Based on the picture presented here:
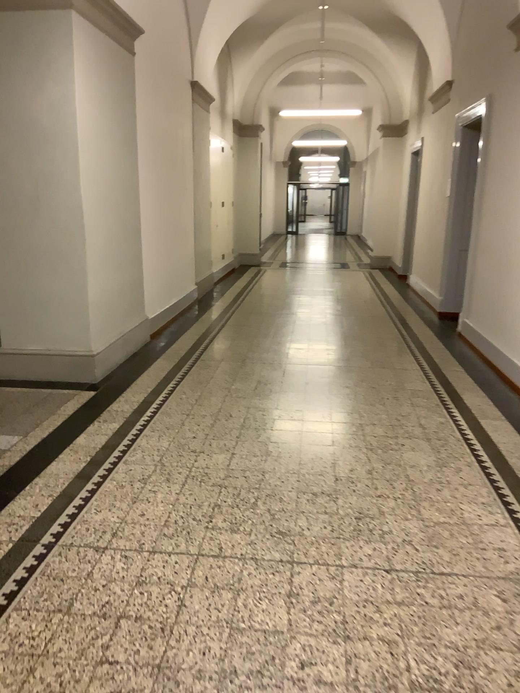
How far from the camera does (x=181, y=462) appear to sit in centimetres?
331

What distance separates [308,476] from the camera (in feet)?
10.4

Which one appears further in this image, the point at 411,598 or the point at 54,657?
the point at 411,598

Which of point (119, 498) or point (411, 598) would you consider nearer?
point (411, 598)

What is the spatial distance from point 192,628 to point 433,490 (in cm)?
154

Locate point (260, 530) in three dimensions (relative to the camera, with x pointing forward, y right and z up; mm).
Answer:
(2633, 5, -871)

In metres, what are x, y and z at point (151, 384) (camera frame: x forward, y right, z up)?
(4.68, -0.87, -0.37)

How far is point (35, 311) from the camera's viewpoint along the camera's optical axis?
463cm

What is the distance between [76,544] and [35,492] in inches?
21.7

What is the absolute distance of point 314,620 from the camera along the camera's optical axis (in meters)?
2.08

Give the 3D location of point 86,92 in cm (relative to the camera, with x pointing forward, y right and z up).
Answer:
(448, -133, 191)

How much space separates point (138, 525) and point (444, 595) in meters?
1.34

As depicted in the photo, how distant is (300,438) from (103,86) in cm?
325

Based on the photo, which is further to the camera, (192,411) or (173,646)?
(192,411)

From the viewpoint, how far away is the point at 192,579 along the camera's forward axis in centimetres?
229

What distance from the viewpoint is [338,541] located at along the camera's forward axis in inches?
101

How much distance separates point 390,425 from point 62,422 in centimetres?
221

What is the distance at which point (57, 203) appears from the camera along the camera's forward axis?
441 cm

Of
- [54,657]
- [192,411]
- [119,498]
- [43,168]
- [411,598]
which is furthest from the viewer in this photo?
[43,168]

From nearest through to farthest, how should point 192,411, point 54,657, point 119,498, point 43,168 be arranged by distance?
point 54,657, point 119,498, point 192,411, point 43,168

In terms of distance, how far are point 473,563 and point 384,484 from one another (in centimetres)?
73

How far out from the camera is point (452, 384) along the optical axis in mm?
4680

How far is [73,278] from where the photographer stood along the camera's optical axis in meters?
4.54
